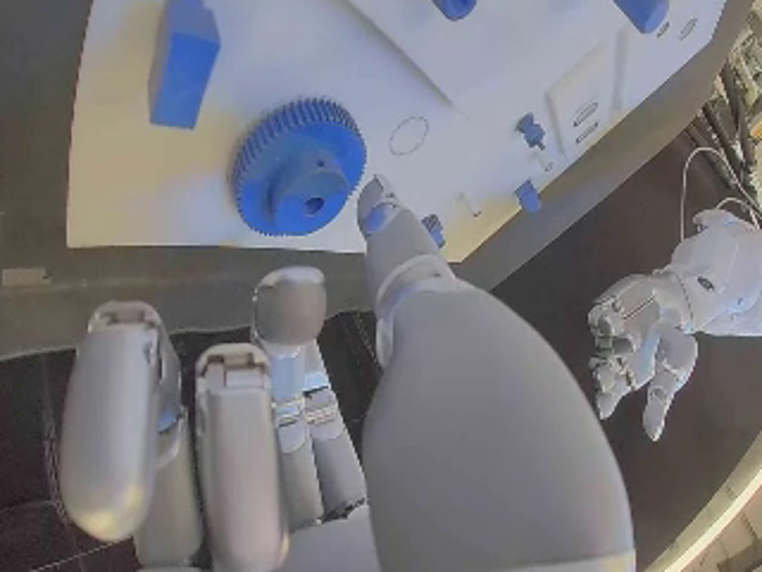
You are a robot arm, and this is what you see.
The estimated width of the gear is 2 in.
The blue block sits 2 in from the camera.
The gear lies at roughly 4 in from the camera.
